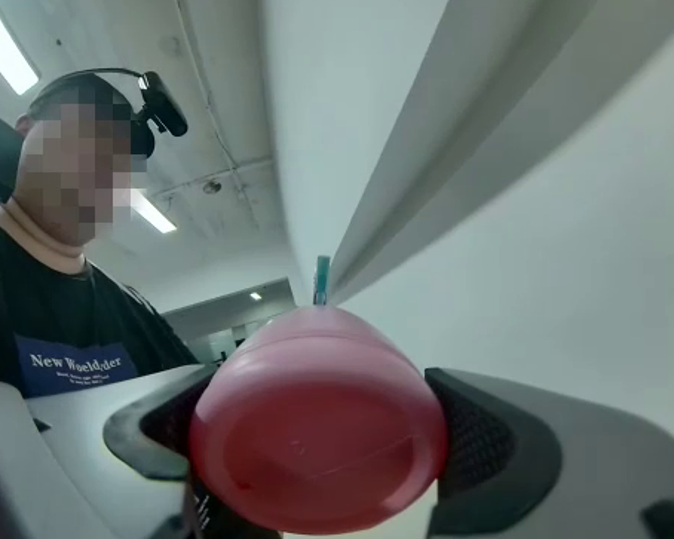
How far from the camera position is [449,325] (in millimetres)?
609

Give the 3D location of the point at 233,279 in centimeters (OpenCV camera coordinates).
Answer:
(-168.9, 17.8, 344.6)

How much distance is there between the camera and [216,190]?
209.9 cm

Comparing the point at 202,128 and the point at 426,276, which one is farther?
the point at 202,128

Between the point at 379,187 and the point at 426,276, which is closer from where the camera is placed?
the point at 379,187

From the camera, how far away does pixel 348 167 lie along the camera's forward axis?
543mm

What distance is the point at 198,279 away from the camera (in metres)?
3.36

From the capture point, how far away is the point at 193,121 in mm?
1639

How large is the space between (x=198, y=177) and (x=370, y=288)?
2.48 m

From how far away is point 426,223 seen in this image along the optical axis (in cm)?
58.3

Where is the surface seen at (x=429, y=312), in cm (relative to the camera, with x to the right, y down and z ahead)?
(29.7, 13.8, 69.1)

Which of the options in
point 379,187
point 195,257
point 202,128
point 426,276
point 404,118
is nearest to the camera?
point 404,118

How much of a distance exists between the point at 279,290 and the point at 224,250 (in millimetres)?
2422

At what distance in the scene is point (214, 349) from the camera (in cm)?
521.6

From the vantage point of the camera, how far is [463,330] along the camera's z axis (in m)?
0.55

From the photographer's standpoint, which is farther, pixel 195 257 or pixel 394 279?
pixel 195 257

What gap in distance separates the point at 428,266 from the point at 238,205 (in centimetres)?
314.0

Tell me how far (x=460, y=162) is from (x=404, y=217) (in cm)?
27.6

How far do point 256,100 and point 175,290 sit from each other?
10.631ft

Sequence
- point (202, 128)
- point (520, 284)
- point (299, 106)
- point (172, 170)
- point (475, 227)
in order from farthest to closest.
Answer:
point (172, 170)
point (202, 128)
point (299, 106)
point (475, 227)
point (520, 284)

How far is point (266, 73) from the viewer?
1.17m

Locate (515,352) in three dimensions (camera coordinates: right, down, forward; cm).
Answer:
(37.9, 17.5, 39.6)

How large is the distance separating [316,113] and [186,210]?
111.95 inches
